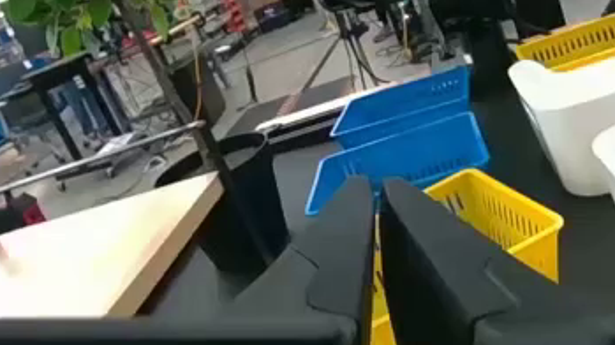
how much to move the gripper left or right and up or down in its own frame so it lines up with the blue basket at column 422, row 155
It's 8.2 cm right and 18.2 cm down in the gripper's frame.
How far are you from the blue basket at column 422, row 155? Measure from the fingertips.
About 44.5 cm from the blue basket at column 422, row 155.
